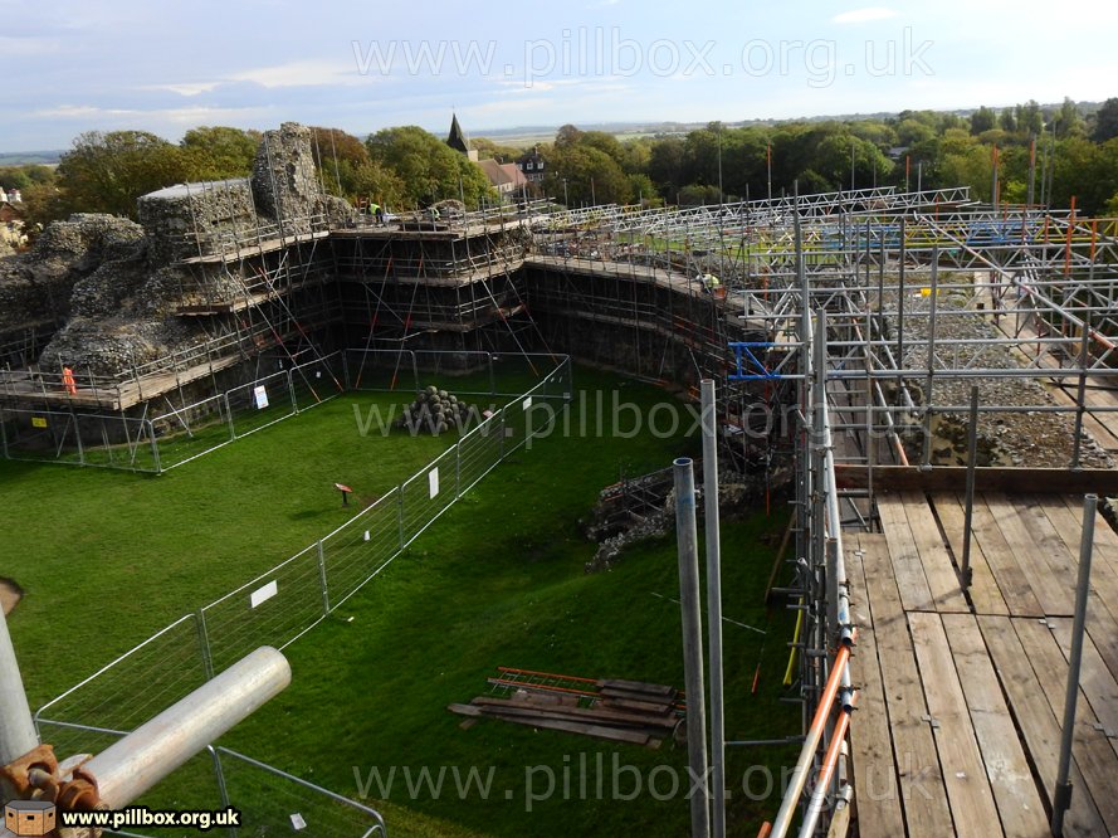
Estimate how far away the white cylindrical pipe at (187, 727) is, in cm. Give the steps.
Endpoints: (98, 790), (290, 663)
Real size ≈ 40.3 cm
Apparent size = √((290 − 98)² + (790 − 663)²) = 230 px
Focal length ≈ 860 px
Depth = focal length × real size / apparent size = 860 × 40.3 / 230 = 150.7 cm
